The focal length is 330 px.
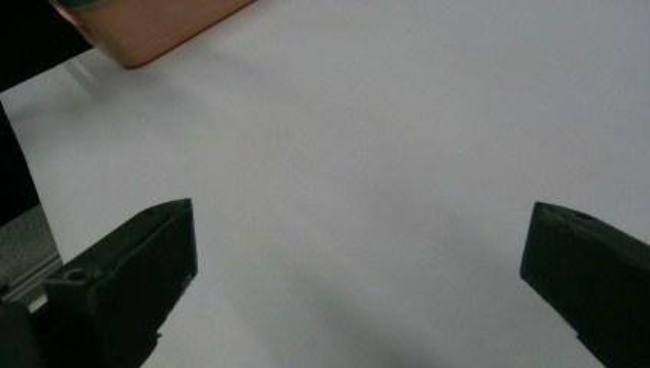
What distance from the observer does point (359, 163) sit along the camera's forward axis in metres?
0.22

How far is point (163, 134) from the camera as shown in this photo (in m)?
0.29

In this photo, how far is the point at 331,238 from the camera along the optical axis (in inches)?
7.33

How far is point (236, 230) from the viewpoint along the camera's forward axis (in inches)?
8.08

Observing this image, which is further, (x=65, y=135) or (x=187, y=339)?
(x=65, y=135)

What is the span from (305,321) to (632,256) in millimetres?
131

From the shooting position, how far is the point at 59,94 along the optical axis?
399mm

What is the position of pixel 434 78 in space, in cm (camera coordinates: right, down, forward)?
(8.5, -8.2, 25.5)

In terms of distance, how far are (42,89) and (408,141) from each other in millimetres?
470

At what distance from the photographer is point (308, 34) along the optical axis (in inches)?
13.80

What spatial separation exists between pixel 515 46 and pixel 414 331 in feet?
0.77

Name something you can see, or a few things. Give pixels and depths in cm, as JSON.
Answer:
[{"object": "tray", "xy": [154, 23], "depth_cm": 37.4}]

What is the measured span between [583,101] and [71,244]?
1.157ft

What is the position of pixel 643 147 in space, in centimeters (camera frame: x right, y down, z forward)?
(17.2, -2.0, 17.8)

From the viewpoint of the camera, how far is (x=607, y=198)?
16.5 cm

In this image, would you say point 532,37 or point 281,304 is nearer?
point 281,304

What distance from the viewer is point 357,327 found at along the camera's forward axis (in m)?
0.15

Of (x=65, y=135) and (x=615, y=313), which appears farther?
(x=65, y=135)
